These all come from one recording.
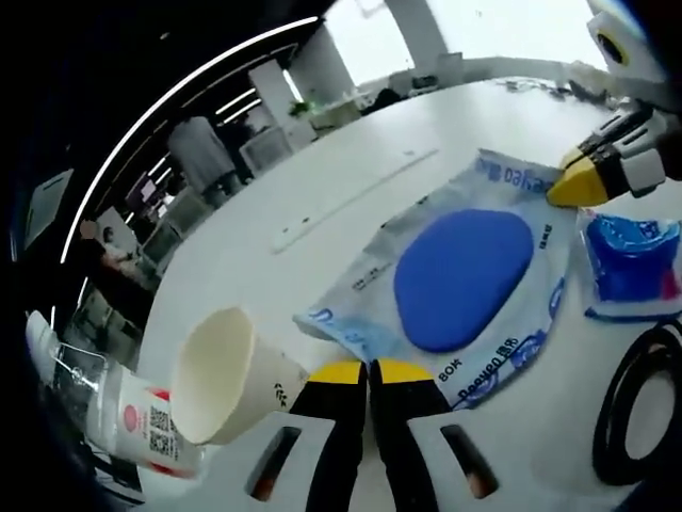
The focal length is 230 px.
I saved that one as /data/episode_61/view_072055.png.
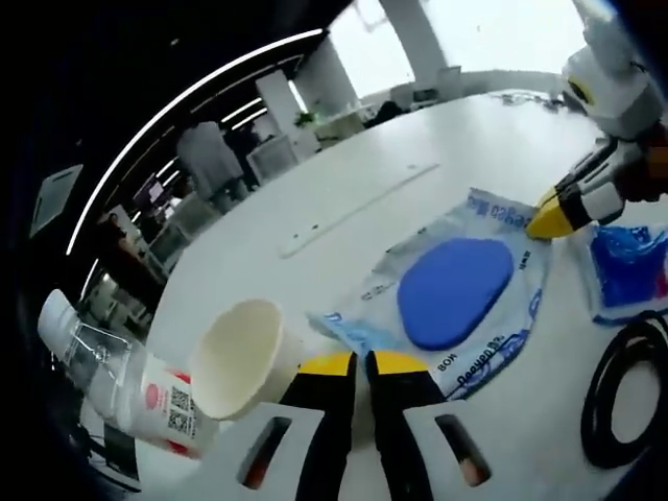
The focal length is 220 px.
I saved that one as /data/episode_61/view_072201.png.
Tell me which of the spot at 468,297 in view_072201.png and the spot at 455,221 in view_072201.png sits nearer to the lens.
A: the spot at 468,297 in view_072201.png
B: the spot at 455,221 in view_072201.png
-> A
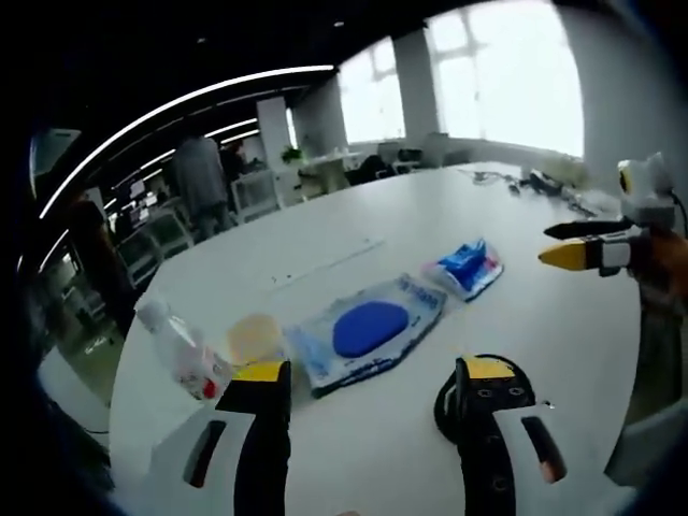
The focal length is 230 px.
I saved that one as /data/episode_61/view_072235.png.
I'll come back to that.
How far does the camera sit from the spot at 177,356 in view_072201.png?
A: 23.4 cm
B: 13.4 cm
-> A
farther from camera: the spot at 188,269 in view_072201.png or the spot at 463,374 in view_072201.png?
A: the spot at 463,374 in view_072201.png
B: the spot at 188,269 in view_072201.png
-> B
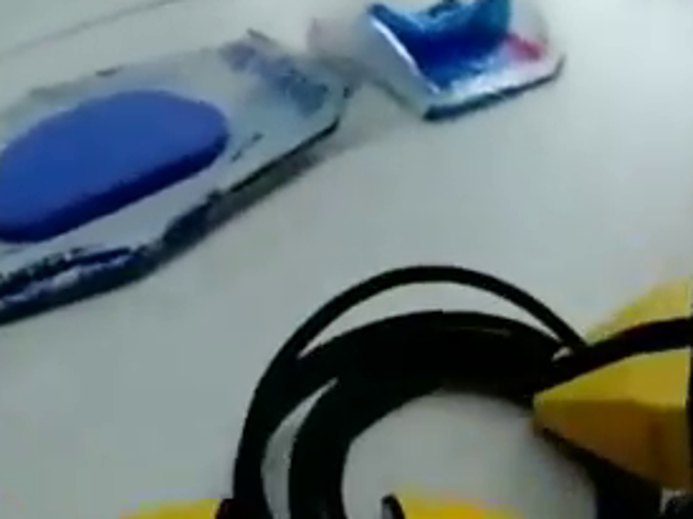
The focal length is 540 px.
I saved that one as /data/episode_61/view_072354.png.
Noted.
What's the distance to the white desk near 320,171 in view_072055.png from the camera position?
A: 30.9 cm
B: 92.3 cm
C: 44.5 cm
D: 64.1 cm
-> C
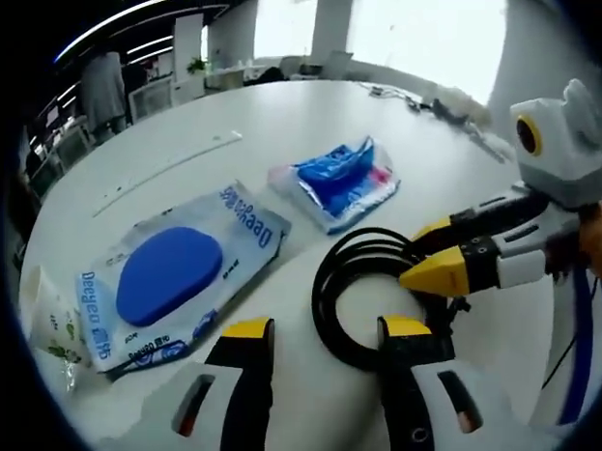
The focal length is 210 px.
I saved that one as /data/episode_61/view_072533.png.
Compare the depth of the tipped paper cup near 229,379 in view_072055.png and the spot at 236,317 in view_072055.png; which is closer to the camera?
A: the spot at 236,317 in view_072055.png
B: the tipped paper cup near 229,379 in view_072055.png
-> B
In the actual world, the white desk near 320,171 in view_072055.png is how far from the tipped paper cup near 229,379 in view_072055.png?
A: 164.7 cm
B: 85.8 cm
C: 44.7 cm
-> C
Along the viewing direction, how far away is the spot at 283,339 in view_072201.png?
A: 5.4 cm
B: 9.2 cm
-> B
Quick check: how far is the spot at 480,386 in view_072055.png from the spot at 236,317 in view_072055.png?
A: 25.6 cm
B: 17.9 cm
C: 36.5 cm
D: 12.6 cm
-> D
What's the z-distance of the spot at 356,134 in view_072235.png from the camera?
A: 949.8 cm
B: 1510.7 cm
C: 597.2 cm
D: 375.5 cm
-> D
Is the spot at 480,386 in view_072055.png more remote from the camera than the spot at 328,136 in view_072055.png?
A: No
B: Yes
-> A
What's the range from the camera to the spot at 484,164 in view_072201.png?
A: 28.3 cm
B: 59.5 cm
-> A
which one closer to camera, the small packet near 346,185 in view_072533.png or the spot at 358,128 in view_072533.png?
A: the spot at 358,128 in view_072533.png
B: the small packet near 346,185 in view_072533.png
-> B
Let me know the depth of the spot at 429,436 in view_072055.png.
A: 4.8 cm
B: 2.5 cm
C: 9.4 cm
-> A
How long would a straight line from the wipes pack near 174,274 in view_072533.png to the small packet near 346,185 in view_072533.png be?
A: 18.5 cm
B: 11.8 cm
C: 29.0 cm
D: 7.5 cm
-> A
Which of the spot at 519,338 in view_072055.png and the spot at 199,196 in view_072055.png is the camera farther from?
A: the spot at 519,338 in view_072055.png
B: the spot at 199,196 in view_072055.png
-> B
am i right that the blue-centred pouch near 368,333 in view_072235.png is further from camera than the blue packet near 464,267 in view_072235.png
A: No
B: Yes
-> A
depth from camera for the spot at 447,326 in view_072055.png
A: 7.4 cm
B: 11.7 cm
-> B
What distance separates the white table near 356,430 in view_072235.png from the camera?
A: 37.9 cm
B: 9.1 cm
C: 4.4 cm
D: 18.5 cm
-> D
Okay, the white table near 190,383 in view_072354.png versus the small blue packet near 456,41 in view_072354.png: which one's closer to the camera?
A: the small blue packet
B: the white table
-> B
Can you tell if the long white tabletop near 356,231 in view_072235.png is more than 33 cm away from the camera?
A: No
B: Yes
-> B
